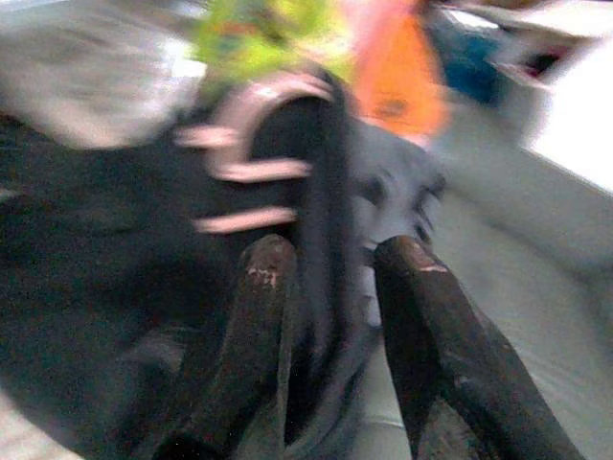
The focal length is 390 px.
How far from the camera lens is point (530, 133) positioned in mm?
833

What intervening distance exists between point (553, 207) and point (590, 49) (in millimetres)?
366

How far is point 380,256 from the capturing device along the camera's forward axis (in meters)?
0.094

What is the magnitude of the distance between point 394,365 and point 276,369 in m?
0.037

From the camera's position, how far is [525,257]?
78.5 centimetres

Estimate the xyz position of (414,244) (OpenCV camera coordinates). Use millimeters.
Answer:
(24, 4, 87)

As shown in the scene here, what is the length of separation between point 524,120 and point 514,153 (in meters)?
0.136

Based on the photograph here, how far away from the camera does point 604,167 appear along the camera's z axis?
0.828m

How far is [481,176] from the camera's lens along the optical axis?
32.22 inches

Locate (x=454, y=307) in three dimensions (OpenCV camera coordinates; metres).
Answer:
(0.026, 0.014, 0.067)

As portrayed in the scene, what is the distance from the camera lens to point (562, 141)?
827 mm

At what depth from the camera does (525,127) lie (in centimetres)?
84.5

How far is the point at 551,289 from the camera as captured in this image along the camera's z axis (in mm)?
751

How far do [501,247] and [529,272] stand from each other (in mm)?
73

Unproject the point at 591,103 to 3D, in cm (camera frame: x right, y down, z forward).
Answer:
(58.1, -24.9, 77.9)

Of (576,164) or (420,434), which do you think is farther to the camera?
(576,164)

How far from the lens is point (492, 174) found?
81.3 centimetres

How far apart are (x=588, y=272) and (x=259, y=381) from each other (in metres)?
0.998

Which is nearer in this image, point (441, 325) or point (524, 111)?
point (441, 325)

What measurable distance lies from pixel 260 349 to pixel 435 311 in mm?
30
